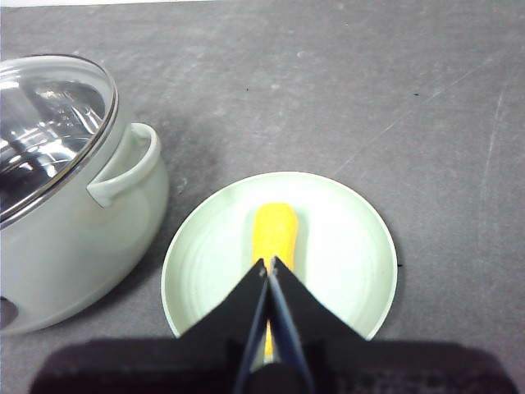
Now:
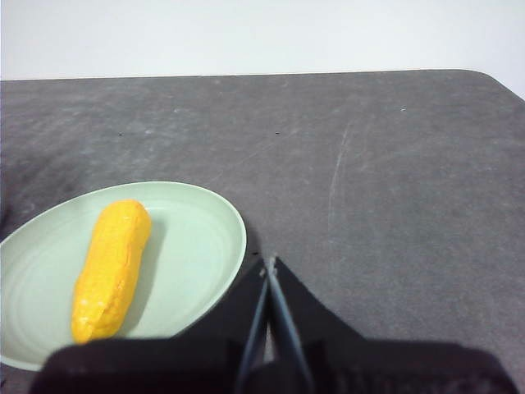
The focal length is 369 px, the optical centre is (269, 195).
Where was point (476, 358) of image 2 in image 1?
on the gripper
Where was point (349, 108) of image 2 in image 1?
[506, 57]
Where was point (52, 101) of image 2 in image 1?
[173, 36]
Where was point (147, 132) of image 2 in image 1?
[273, 87]
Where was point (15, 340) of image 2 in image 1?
hidden
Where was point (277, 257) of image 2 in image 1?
[422, 273]
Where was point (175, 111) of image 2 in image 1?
[298, 55]
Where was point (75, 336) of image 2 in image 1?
hidden
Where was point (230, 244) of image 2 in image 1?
[376, 256]
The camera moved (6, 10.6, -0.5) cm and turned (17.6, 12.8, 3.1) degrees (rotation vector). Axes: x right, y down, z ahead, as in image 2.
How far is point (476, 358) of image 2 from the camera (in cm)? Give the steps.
In image 1: it moves with the camera, so can't triangulate
Estimated depth ≈ 5.5 cm
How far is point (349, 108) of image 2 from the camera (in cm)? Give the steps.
In image 1: (506, 57)
Lens distortion: small
With the camera's turn undone = (506, 57) rotated by (-17.6, -12.8, -3.1) degrees = (388, 176)
Parallax in y = 176 - 108 = 68 px
Pixels from centre = 176 - 195 = -19 px
Depth = (focal length * move down - pixels from centre * move ahead) / parallax = (369 * 10.6 - (-19) * (-0.5)) / 68 = (3911.4 - 9.5) / 68 = 3901.9 / 68 = 57.4 cm
